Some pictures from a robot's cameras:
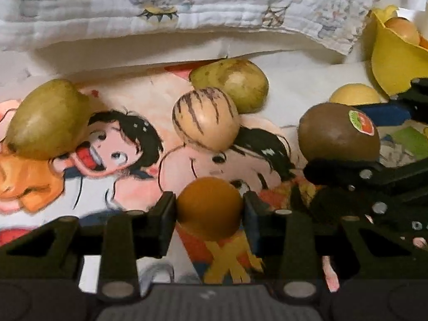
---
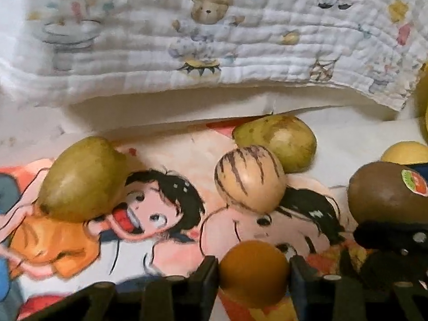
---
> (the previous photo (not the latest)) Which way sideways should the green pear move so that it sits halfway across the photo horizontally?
Right.
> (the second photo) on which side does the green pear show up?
Left.
